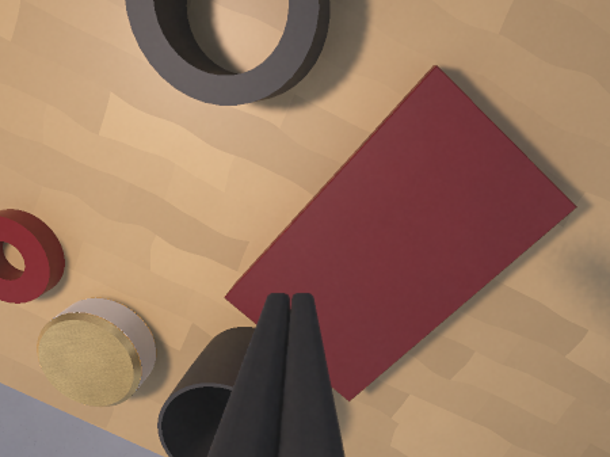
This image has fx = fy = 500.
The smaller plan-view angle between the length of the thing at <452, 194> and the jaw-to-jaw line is 48 deg.
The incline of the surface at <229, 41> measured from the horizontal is 0 deg.
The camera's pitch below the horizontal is 70 deg.
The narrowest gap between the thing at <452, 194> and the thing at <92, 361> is 8.5 centimetres.
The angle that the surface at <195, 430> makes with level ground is 89 deg.
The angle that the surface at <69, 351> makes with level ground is 0 deg.
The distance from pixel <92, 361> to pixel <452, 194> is 29.4 centimetres.
